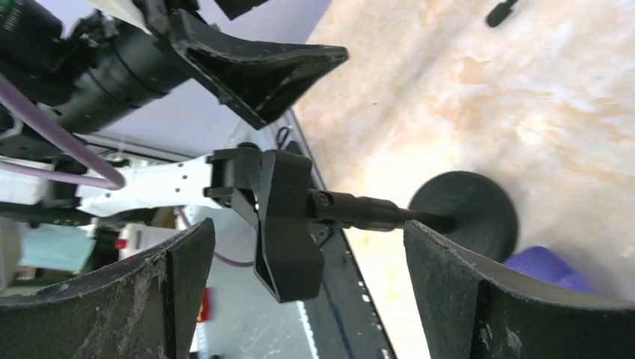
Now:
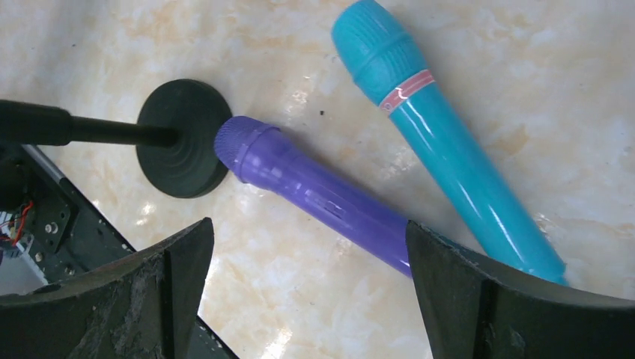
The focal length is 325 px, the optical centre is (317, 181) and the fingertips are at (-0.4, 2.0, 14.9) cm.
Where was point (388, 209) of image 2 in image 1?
out of view
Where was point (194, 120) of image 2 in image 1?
[478, 219]
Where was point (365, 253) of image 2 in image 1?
out of view
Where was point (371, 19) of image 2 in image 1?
out of view
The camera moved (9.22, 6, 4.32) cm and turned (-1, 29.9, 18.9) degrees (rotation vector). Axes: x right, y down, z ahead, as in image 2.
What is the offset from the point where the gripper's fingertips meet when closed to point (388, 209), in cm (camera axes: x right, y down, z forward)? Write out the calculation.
In image 1: out of view, so can't triangulate
Depth: about 21.7 cm
Right of the camera = (x - centre x) * depth / focal length = (388 - 317) * 21.7 / 325 = 4.7 cm
Down from the camera = (y - centre y) * depth / focal length = (209 - 181) * 21.7 / 325 = 1.9 cm
From the fingertips = (right, down, depth) - fingertips = (4.7, 1.9, 21.7) - (-0.4, 2.0, 14.9) = (5.1, -0.1, 6.8) cm
Between the fingers? no
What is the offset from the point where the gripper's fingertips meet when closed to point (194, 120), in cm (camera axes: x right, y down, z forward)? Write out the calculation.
In image 1: (478, 219)
Lens distortion: small
With the camera's turn undone = (478, 219) rotated by (1, -29.9, -18.9) degrees = (302, 187)
Shift in x = 302 - 194 = 108 px
Pixels from centre = 302 - 317 = -15 px
Depth = (focal length * move right - pixels from centre * move ahead) / shift = (325 * 9.22 - (-15) * 4.32) / 108 = (2996.5 - (-64.8)) / 108 = 3061.3 / 108 = 28.3 cm
Right of the camera = (x - centre x) * depth / focal length = (194 - 317) * 28.3 / 325 = -10.7 cm
Down from the camera = (y - centre y) * depth / focal length = (120 - 181) * 28.3 / 325 = -5.3 cm
From the fingertips = (right, down, depth) - fingertips = (-10.7, -5.3, 28.3) - (-0.4, 2.0, 14.9) = (-10.3, -7.3, 13.4) cm
Between the fingers? no
